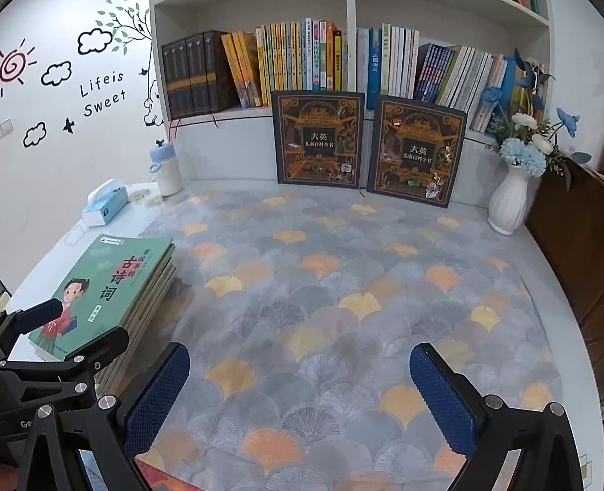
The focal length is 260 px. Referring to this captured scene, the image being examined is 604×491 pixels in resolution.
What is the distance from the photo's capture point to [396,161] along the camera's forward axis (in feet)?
1.77

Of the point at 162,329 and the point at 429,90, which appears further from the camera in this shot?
the point at 429,90

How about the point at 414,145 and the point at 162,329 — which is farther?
the point at 414,145

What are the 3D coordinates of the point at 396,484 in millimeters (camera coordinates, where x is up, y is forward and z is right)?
(-218, 154, 90)

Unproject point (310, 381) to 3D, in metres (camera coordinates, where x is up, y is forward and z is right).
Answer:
(-0.144, 0.253, 0.010)

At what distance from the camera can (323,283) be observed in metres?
0.37

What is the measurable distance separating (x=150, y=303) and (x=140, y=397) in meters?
0.28

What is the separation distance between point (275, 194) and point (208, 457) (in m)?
0.53

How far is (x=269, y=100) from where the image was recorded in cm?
58.9

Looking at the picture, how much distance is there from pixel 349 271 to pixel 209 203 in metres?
0.38

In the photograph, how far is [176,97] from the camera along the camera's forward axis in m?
0.58

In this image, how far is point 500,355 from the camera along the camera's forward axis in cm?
24.8

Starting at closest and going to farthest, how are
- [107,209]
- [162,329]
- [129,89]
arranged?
1. [162,329]
2. [107,209]
3. [129,89]

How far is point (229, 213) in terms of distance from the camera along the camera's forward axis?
535mm

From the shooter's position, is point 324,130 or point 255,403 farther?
point 324,130

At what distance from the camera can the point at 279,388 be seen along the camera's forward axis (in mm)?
247

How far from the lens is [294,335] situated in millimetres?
301

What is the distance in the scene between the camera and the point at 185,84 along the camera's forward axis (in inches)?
21.69

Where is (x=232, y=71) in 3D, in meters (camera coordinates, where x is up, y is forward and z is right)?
(0.450, 0.546, -0.173)

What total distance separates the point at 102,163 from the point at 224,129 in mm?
1452

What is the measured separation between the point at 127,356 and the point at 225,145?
0.55m

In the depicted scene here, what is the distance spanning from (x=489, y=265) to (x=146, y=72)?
2.47 m

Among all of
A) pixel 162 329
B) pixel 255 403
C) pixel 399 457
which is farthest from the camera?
pixel 162 329
